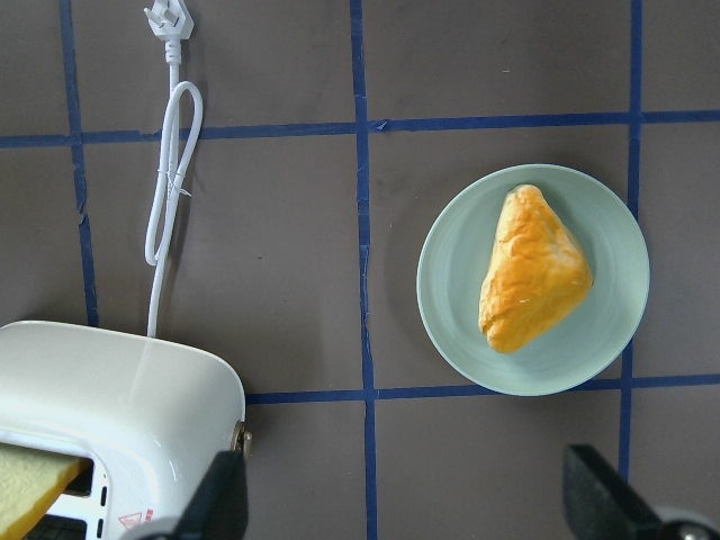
[request] Where along the depth axis is the spot at pixel [156, 127], counting from the camera? A rough figure will do. Reply in plain English.
[reply] Around 45cm.
[request] How much distance lies between the spot at pixel [156, 127] and the spot at pixel [383, 90], point to point? A rough figure will do. Reply in plain English.
[reply] About 20cm apart.
[request] Can you tell if the spot at pixel [5, 466] is closer to the camera than the spot at pixel [683, 151]? (yes/no)
[reply] Yes
[request] How far from the camera would you say the spot at pixel [349, 29] is? A rough figure will do. Reply in plain English.
[reply] It's about 44cm away.
[request] Is the camera more than 20cm away from the spot at pixel [383, 90]? (yes/no)
[reply] Yes
